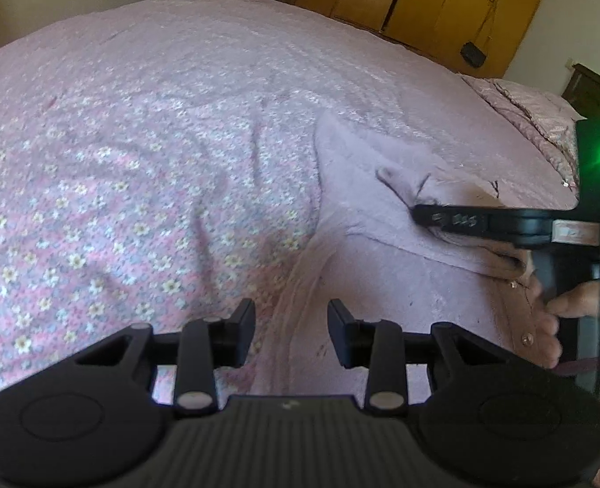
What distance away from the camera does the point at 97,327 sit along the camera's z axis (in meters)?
0.157

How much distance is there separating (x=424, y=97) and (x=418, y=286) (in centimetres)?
61.7

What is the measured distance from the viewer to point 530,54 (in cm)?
206.6

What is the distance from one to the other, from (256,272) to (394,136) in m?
0.328

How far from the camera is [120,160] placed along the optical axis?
0.248 metres

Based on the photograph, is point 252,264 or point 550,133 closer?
point 252,264

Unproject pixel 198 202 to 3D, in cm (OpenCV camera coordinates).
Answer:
(-7.9, -3.2, 24.7)

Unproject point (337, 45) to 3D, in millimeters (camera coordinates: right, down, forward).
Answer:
(107, -550, 791)

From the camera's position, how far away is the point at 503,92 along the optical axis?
125.3 cm

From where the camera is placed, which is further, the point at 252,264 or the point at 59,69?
the point at 59,69

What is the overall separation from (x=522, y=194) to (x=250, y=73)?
1.737ft

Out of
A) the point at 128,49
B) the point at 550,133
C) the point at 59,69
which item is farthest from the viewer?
the point at 550,133

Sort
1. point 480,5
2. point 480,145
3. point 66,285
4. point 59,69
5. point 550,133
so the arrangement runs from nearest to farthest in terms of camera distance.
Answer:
1. point 66,285
2. point 59,69
3. point 480,145
4. point 550,133
5. point 480,5

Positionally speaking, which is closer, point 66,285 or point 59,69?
point 66,285

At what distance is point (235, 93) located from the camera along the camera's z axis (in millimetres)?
387

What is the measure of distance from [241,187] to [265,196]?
0.87 inches

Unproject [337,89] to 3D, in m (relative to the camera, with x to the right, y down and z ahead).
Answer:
(0.064, -0.260, 0.512)

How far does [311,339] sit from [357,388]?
43 millimetres

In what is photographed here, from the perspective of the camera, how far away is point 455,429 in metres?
0.050

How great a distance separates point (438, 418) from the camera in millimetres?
53

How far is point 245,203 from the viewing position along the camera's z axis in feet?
0.861

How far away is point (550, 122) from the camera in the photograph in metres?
0.970

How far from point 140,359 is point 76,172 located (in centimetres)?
22.4
